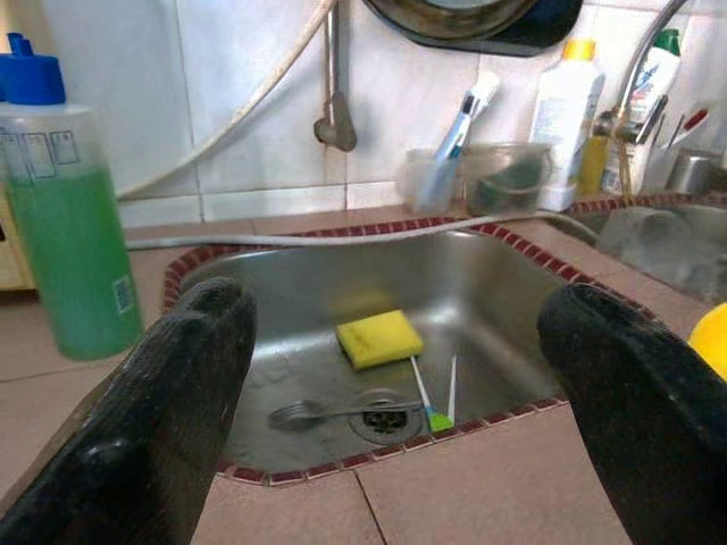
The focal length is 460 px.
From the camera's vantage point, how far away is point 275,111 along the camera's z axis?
550 millimetres

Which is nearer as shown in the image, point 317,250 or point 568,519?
point 568,519

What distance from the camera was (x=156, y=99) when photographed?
0.50 metres

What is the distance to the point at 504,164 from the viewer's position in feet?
1.92

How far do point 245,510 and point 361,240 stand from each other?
373 mm

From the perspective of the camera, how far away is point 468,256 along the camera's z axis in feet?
2.01

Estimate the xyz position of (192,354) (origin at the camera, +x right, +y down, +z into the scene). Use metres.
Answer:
(-0.027, 0.013, 0.070)

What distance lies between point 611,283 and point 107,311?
1.518 ft

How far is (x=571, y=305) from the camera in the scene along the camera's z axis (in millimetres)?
91

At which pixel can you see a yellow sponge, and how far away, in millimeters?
(381, 336), 589 millimeters

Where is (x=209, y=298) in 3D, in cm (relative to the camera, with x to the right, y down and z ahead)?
(-3.0, 0.5, 8.9)

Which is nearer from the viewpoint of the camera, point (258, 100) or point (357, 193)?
point (258, 100)

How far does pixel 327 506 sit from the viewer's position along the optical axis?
0.767 feet

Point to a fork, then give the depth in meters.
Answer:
(298, 417), 0.506 meters

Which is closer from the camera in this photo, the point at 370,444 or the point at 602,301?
the point at 602,301

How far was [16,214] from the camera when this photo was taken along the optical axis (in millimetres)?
281

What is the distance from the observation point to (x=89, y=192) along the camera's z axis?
285 mm

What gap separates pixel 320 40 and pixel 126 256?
34.9 cm

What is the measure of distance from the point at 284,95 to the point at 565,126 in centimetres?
37.2
